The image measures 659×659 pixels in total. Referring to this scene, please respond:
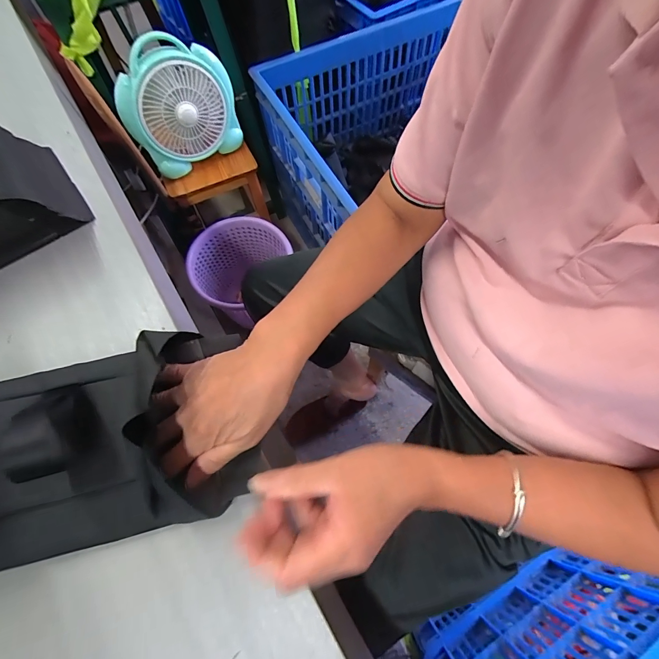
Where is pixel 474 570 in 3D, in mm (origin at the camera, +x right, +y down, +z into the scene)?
(145, 240, 350)

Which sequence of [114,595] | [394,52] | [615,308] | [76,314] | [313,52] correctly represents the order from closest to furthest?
[615,308], [114,595], [76,314], [313,52], [394,52]

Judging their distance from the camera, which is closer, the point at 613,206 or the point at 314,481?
the point at 613,206

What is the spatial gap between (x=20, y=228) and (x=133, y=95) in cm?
48.8

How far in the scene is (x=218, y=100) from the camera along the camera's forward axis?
30.36 inches

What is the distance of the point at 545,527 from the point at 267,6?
4.032 feet

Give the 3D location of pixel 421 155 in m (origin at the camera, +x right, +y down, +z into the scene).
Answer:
(0.074, -0.141, 0.285)

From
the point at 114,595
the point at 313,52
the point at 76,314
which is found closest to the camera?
the point at 114,595

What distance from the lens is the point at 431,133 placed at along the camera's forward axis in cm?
26.9

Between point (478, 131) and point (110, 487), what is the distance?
0.378m

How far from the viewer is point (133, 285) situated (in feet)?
1.266

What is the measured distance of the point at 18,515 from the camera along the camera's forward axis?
26.3 cm

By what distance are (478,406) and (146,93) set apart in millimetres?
814

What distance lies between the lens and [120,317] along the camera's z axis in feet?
1.213

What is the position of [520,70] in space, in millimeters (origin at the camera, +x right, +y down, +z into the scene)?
(107, -144, 195)

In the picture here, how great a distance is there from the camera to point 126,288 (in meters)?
0.386

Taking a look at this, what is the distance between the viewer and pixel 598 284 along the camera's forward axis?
0.221 metres

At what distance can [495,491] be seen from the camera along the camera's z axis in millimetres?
269

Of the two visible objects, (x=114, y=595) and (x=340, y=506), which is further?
(x=114, y=595)

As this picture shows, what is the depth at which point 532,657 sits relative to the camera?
1.465ft

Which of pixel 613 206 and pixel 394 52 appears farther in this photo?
pixel 394 52

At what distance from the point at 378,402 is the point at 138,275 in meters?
0.793

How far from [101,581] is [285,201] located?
1196 millimetres
